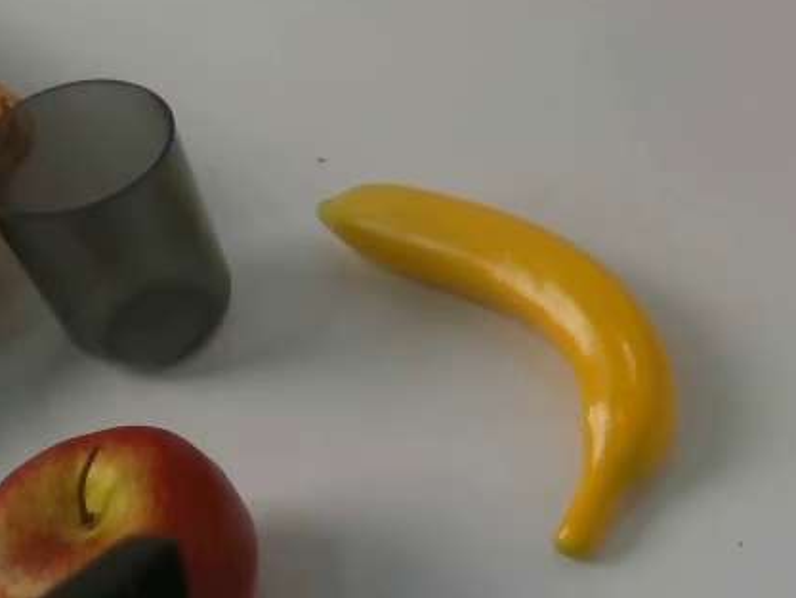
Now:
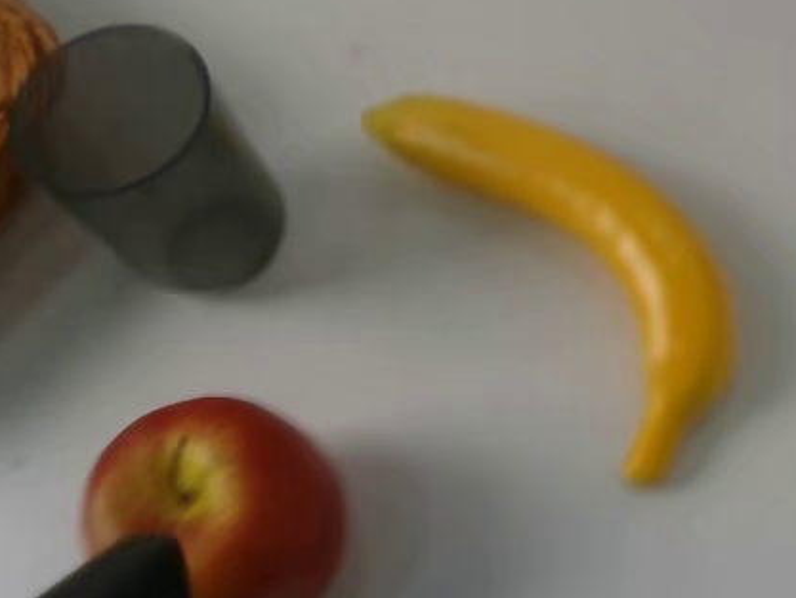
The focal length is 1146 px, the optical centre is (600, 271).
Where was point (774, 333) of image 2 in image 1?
[716, 416]
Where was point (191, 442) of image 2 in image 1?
[102, 459]
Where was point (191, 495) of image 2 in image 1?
[95, 517]
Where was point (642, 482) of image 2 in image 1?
[573, 552]
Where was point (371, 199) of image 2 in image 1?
[319, 288]
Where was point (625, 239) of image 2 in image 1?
[569, 310]
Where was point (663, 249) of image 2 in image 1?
[606, 318]
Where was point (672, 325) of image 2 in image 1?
[613, 387]
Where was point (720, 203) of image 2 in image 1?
[665, 299]
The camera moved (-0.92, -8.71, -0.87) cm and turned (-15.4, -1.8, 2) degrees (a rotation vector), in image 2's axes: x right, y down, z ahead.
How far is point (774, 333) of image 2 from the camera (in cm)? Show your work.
Match in image 1: (716, 416)
Lens distortion: small
With the camera's turn undone = (716, 416) rotated by (15.4, 1.8, -2) degrees = (753, 101)
Disparity in y = 101 - 333 = -232 px
Pixels from centre = 101 - 271 = -170 px
Depth = (focal length · move down - pixels from centre · move ahead) / disparity = (1146 · (-8.71) - (-170) · (-0.87)) / (-232) = (-9981.66 - 147.9) / (-232) = -10129.56 / (-232) = 43.7 cm
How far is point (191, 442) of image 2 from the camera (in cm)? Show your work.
Match in image 1: (102, 459)
Lens distortion: small
With the camera's turn undone = (102, 459) rotated by (15.4, 1.8, -2) degrees = (150, 165)
Disparity in y = 165 - 442 = -277 px
Pixels from centre = 165 - 271 = -106 px
Depth = (focal length · move down - pixels from centre · move ahead) / disparity = (1146 · (-8.71) - (-106) · (-0.87)) / (-277) = (-9981.66 - 92.22) / (-277) = -10073.88 / (-277) = 36.4 cm
